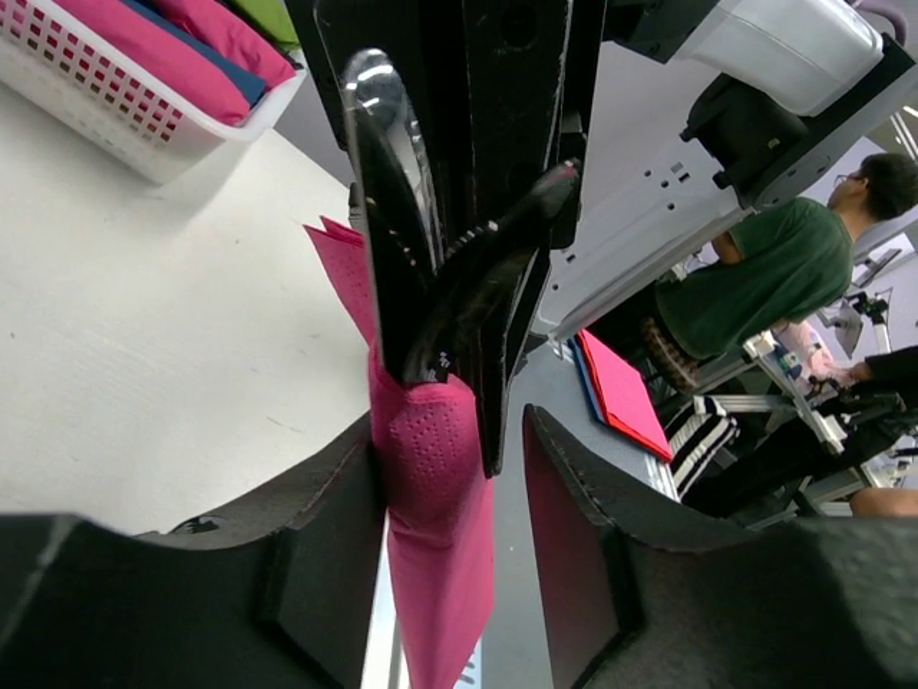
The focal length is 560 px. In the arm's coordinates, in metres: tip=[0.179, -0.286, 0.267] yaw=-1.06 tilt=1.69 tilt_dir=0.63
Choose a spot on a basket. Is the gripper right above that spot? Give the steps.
Basket: pixel (81, 79)
Where the gripper would land: (456, 418)
Error right in the picture ≈ -0.203 m
Error up in the picture ≈ 0.331 m
Picture right, in the arm's axes = (cos(yaw), sin(yaw)) = (cos(-1.06), sin(-1.06)) = (0.489, -0.872)
Picture up, in the arm's axes = (-sin(yaw), cos(yaw)) = (0.872, 0.489)
Move = error right · picture right + error up · picture up = -0.203 · (0.489, -0.872) + 0.331 · (0.872, 0.489) = (0.189, 0.339) m
Goal = tip + move = (0.179, -0.286) + (0.189, 0.339) = (0.368, 0.053) m
Distance to move = √(0.189² + 0.339²) = 0.388 m
Lined up (within 0.02 m)? 0.388 ≥ 0.02, so no
